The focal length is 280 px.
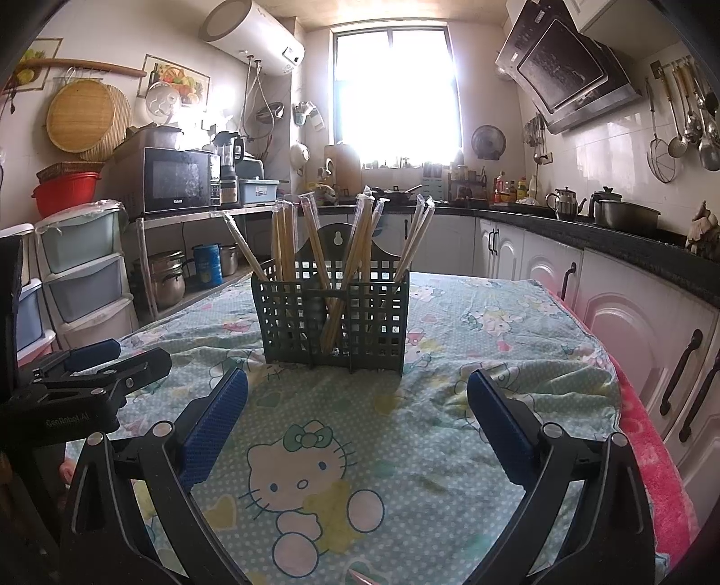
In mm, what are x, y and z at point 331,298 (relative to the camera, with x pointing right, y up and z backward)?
(-28, -2, -300)

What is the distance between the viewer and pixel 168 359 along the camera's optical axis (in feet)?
0.46

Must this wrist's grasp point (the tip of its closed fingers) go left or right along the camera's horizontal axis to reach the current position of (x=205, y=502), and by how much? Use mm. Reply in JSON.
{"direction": "left", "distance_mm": 114}

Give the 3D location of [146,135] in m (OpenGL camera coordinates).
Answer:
(-0.808, 0.618, -0.687)

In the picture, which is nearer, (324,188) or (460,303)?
(460,303)

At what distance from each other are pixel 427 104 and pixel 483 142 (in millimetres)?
603

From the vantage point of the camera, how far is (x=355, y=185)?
85.72 inches

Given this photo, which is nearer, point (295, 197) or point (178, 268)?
point (178, 268)

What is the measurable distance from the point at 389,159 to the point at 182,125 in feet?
5.43

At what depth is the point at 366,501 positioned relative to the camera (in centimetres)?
15.2

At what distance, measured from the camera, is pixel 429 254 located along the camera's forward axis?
1723 millimetres

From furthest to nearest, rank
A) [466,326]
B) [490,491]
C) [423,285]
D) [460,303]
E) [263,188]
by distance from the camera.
[263,188]
[423,285]
[460,303]
[466,326]
[490,491]

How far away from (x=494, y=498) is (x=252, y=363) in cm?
30.2

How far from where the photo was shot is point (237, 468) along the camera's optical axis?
0.18m

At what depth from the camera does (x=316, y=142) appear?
2136mm

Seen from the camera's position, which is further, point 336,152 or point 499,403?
point 336,152

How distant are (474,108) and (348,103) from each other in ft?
3.69

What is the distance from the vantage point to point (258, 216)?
1879 mm

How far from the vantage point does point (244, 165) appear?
61.45 inches

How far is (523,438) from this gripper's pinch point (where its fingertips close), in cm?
8.2

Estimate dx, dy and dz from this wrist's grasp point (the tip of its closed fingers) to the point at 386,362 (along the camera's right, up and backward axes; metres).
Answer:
(0.033, -0.041, -0.184)

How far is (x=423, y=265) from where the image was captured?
1.76m

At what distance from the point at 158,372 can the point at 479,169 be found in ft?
7.75

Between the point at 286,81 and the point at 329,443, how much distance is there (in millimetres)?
2512

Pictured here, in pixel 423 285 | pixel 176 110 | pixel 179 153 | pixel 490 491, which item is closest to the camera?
pixel 490 491

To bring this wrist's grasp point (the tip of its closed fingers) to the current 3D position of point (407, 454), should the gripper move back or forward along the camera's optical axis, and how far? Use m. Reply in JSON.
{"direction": "forward", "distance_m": 0.066}

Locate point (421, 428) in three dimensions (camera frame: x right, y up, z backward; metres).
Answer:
(0.058, -0.118, -0.222)
